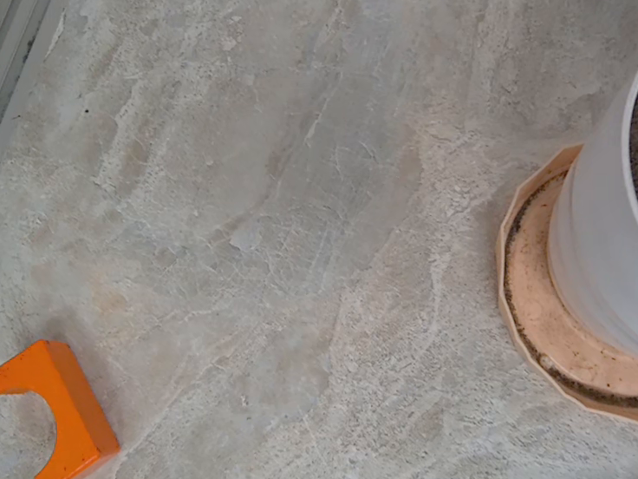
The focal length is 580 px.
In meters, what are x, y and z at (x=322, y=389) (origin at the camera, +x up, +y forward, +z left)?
(-0.070, 0.296, -0.001)

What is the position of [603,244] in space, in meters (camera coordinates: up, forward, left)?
(-0.002, 0.214, -0.105)

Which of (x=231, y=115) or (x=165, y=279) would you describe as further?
(x=231, y=115)

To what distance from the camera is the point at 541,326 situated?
0.986ft

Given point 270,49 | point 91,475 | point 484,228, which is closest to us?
point 91,475

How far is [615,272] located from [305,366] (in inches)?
6.00

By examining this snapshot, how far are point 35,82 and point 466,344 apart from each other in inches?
11.04

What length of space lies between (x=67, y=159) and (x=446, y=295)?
220 mm

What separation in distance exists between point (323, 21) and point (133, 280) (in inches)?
6.97

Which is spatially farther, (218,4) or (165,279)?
(218,4)

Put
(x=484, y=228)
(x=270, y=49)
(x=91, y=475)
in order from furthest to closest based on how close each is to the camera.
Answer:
(x=270, y=49)
(x=484, y=228)
(x=91, y=475)

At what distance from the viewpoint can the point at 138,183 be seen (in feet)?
1.053

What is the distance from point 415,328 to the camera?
0.303 meters

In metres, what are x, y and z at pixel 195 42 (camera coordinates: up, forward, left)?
(0.109, 0.340, 0.073)

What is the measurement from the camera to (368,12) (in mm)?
344

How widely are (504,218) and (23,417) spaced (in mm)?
263

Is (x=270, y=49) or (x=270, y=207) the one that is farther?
(x=270, y=49)

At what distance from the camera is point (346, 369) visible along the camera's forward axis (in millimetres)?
299

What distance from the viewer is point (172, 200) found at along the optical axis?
12.55 inches

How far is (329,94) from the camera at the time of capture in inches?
13.08

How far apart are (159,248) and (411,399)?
0.151 meters

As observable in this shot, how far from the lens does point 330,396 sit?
296mm

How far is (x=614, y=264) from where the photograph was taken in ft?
0.690
